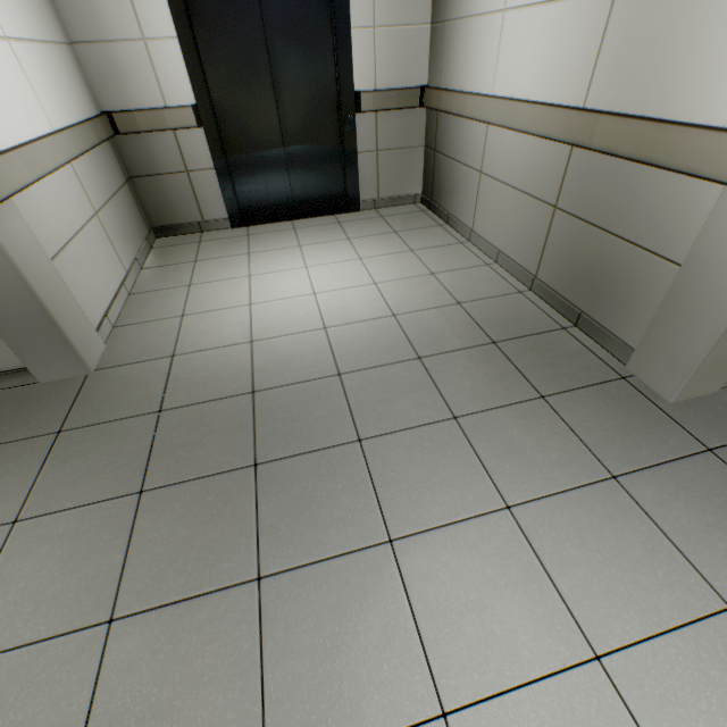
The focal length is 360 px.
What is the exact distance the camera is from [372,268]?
318 cm

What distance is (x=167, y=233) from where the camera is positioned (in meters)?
3.98

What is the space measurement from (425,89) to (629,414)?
363 centimetres

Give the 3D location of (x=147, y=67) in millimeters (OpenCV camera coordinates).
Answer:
(-1875, -2565, 3150)

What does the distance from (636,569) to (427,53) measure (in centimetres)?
443

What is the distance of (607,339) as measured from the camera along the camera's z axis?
85.2 inches

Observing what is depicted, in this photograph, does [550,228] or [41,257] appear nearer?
[41,257]

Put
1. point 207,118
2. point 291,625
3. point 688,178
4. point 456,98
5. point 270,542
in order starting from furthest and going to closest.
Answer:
point 207,118
point 456,98
point 688,178
point 270,542
point 291,625

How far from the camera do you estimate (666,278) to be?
1.77 m

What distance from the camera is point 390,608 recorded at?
123 centimetres

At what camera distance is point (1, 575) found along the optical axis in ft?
4.51

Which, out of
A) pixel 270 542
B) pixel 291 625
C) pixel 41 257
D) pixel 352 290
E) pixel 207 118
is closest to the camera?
pixel 291 625

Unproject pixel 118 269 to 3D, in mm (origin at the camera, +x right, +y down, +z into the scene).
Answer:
(-1998, -765, 2967)

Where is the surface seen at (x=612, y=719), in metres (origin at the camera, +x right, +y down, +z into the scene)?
(0.69, 0.99, 1.01)

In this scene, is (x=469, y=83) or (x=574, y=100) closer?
(x=574, y=100)

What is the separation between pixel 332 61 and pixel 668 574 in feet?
14.8

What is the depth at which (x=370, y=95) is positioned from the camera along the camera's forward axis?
3.63 meters

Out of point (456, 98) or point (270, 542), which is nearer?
point (270, 542)

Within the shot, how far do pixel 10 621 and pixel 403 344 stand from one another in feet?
6.86

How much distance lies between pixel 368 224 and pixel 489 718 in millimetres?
3923

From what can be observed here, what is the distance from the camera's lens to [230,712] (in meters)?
1.05

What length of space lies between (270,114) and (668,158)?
346 centimetres

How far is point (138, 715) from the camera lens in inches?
41.8
